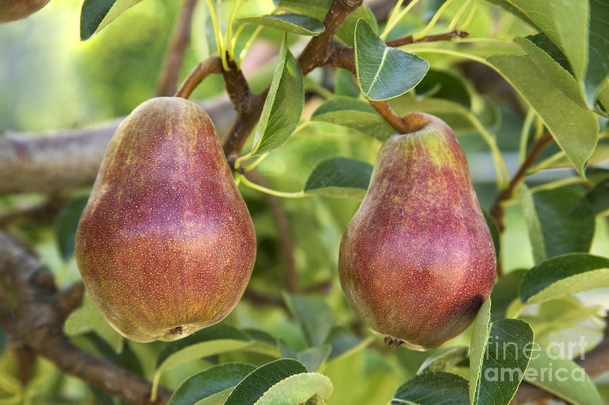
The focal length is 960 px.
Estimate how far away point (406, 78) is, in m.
0.356
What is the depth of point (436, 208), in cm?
37.2
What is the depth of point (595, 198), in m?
0.470
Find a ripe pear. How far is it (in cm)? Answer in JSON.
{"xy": [165, 227], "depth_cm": 35.1}
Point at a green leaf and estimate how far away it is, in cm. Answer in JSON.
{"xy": [552, 107], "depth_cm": 38.9}
